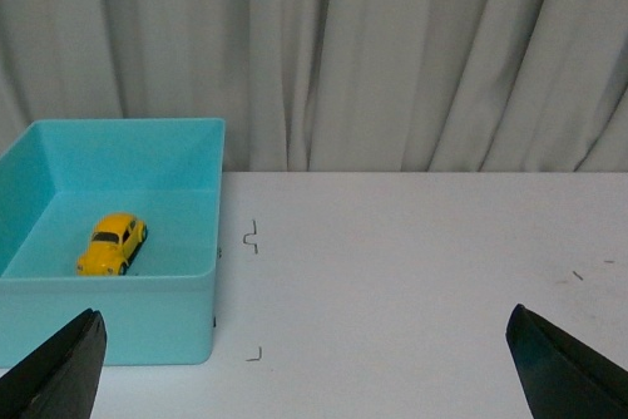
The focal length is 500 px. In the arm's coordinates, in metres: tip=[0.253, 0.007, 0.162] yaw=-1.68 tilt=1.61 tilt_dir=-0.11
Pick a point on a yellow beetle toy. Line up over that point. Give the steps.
Yellow beetle toy: at (112, 242)
Where the gripper would land: below the picture
Error right in the picture ≈ -0.137 m
Error up in the picture ≈ 0.327 m
Picture right, in the arm's axes = (cos(yaw), sin(yaw)) = (cos(-1.68), sin(-1.68)) = (-0.109, -0.994)
Picture up, in the arm's axes = (-sin(yaw), cos(yaw)) = (0.994, -0.109)
Move = error right × picture right + error up × picture up = -0.137 × (-0.109, -0.994) + 0.327 × (0.994, -0.109) = (0.340, 0.101) m
Target = tip + move = (0.253, 0.007) + (0.340, 0.101) = (0.593, 0.108) m
Distance to move = √(0.340² + 0.101²) = 0.355 m
Already lined up (within 0.02 m)? 0.355 ≥ 0.02, so no
